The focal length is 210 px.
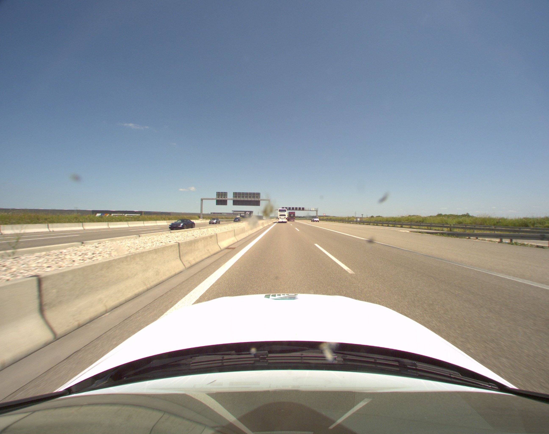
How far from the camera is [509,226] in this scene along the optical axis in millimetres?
21662

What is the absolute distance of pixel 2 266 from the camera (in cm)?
336

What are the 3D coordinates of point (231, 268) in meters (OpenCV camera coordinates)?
(-1.43, 1.58, 6.29)

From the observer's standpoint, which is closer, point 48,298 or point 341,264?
point 48,298

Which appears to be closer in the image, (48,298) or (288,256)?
(48,298)

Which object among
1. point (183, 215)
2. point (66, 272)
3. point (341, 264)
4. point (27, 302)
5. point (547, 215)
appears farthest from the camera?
point (183, 215)

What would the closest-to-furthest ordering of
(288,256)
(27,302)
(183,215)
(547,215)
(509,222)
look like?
(27,302) < (288,256) < (547,215) < (509,222) < (183,215)

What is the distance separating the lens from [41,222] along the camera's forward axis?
22684 millimetres

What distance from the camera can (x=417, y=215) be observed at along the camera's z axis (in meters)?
38.0

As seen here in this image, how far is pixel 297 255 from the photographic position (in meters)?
8.36

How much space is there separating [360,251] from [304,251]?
245cm

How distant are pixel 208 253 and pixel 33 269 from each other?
5007mm

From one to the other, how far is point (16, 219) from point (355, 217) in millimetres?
67479

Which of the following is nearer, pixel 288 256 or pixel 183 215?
pixel 288 256

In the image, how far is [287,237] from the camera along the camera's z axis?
16.5 meters

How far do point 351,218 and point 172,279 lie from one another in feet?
210

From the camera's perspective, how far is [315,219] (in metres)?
66.2

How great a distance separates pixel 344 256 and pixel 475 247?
745cm

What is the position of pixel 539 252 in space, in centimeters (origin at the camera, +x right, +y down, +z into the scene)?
(1081, 151, 848)

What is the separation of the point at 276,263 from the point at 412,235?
49.6 feet

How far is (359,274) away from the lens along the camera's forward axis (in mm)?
5516

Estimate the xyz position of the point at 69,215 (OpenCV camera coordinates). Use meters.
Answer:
(-27.34, -0.01, 26.91)

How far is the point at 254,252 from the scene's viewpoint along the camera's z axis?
9123 millimetres
